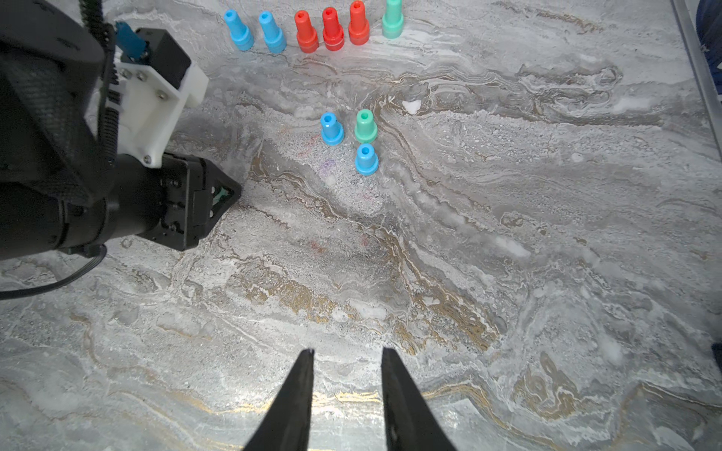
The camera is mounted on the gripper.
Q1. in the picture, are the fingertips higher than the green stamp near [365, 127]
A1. No.

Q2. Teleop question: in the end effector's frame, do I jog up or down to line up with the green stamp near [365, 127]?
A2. Up.

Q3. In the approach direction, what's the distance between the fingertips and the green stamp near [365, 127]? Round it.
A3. About 22 centimeters.

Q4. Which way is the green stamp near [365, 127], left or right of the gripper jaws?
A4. Right.

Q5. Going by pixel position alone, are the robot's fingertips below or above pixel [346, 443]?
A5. Above.

